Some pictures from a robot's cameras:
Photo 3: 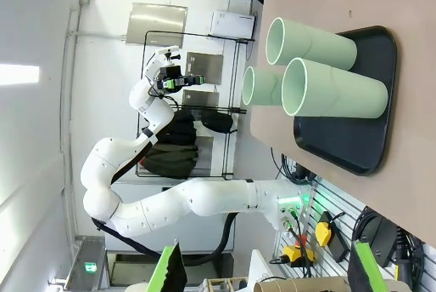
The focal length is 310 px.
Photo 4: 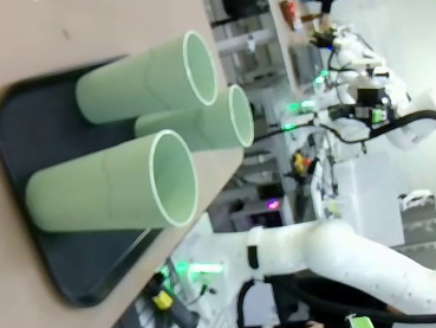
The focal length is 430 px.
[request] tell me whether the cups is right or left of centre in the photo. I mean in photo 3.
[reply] right
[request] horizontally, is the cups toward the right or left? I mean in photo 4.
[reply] left
